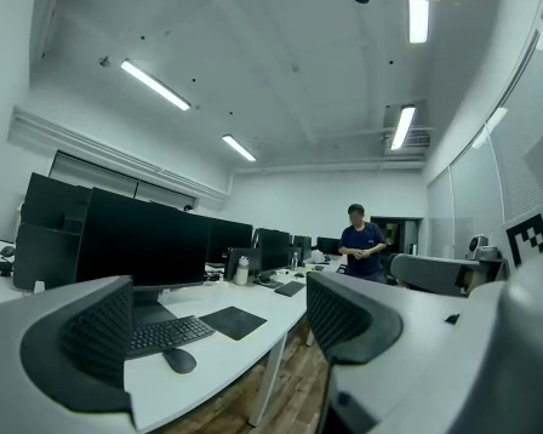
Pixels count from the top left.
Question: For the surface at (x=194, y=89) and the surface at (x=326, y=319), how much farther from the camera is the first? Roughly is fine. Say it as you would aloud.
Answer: Two hundred thirty-nine centimetres

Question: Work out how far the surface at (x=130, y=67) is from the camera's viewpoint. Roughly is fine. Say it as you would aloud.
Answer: One hundred thirty-three centimetres

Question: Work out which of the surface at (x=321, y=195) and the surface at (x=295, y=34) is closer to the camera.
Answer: The surface at (x=295, y=34)

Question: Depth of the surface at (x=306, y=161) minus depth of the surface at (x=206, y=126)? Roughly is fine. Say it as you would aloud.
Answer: Ninety-six centimetres

